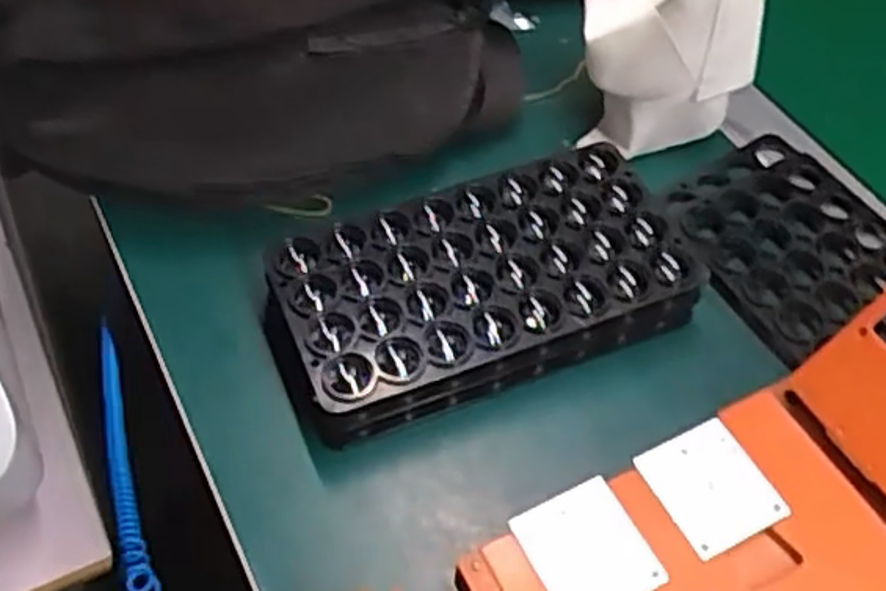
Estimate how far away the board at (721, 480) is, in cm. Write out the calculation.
Opposite edges: (676, 436), (749, 538)
Physical size ≈ 5.2 cm
Size in the image = √((749 - 676)² + (538 - 436)²) = 125 px
Focal length ≈ 970 px
Distance = focal length × physical size / size in the image = 970 × 5.2 / 125 = 40.4 cm
